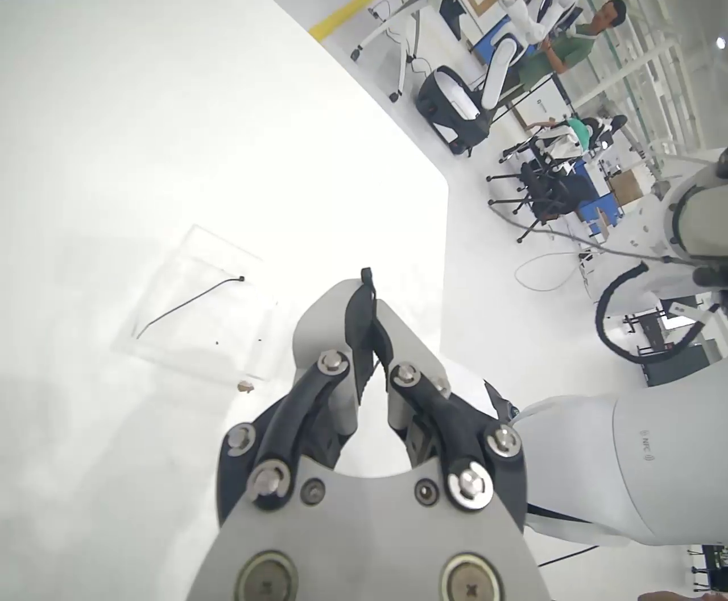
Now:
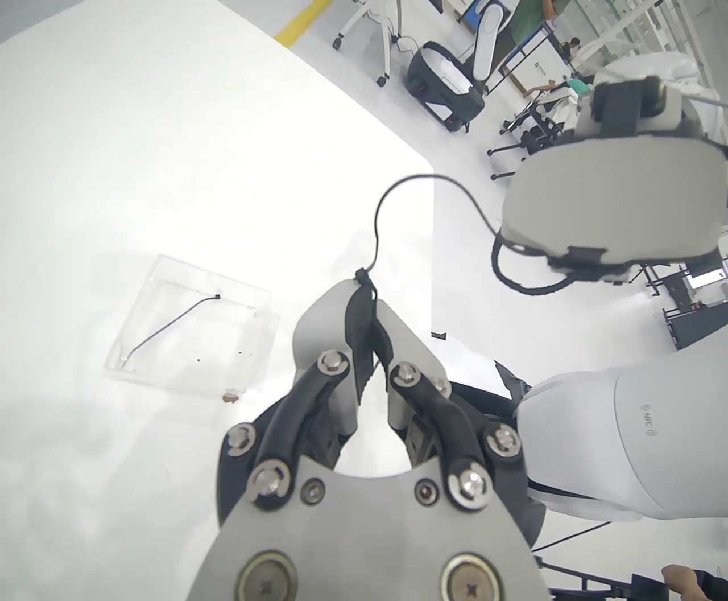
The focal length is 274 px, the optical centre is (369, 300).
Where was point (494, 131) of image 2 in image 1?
[494, 159]
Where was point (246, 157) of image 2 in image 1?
[279, 144]
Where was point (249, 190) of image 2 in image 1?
[280, 176]
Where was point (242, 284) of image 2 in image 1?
[266, 269]
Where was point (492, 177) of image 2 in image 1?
[489, 203]
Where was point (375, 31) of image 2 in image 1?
[391, 49]
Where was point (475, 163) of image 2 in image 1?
[474, 187]
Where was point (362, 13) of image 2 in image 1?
[382, 30]
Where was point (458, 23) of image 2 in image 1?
[469, 53]
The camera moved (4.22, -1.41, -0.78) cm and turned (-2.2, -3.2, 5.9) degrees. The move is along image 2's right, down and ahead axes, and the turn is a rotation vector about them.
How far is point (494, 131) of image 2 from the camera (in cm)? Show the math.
In image 1: (494, 159)
Lens distortion: small
Without the rotation = (494, 159) rotated by (2.2, 3.2, -5.9) degrees = (499, 128)
Disparity in x = 499 - 494 = 5 px, too small to triangulate
Estimated depth: about 295.7 cm
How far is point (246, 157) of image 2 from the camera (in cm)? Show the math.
In image 1: (279, 144)
Lens distortion: small
Without the rotation = (279, 144) rotated by (2.2, 3.2, -5.9) degrees = (278, 142)
Disparity in x = 278 - 246 = 32 px
Pixels from centre = 278 - 369 = -91 px
Depth = (focal length * move right - pixels from centre * move ahead) / disparity = (274 * 4.22 - (-91) * (-0.78)) / 32 = (1156.28 - 70.98) / 32 = 1085.3 / 32 = 33.9 cm
